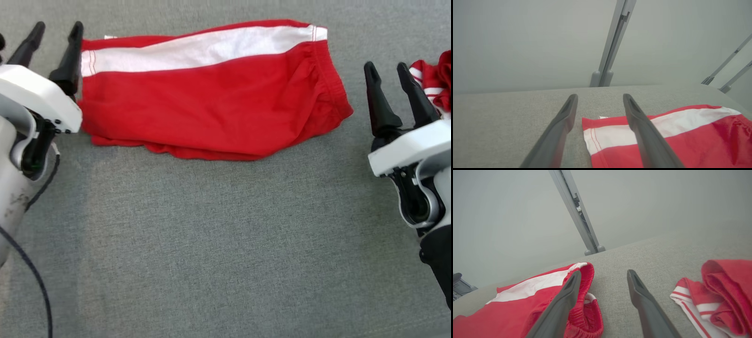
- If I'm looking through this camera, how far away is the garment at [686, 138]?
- Approx. 193 mm.
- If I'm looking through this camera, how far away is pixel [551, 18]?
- Approx. 326 mm.
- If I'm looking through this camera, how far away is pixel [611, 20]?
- Approx. 391 mm.
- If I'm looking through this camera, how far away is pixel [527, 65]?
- Approx. 400 mm.
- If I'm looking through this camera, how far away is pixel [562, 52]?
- Approx. 409 mm.
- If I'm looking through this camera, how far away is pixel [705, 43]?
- Approx. 630 mm.
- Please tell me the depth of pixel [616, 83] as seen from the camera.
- Approx. 643 mm.
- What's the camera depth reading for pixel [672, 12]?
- Approx. 446 mm.
